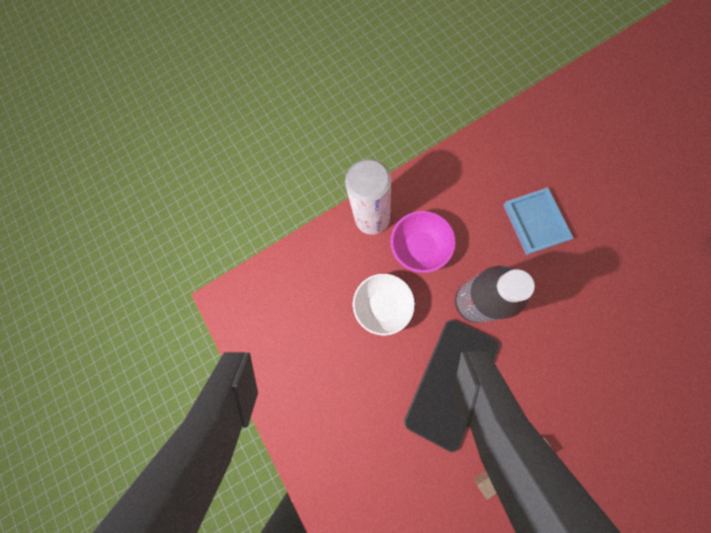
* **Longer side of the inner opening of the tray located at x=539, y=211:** 0.072 meters
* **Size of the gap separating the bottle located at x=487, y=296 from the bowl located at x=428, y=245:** 0.037 meters
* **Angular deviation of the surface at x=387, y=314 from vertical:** 89 deg
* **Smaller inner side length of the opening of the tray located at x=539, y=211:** 0.054 meters
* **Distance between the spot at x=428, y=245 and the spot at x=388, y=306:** 0.108 meters
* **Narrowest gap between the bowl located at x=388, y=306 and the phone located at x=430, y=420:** 0.053 meters
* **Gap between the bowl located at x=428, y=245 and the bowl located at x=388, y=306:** 0.019 meters
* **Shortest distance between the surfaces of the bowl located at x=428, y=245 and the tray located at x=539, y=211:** 0.096 meters
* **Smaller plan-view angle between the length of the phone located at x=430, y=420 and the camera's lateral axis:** 64 deg
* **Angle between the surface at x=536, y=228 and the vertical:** 90 deg
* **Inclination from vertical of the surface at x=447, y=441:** 90 deg
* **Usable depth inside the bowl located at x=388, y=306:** 0.031 meters
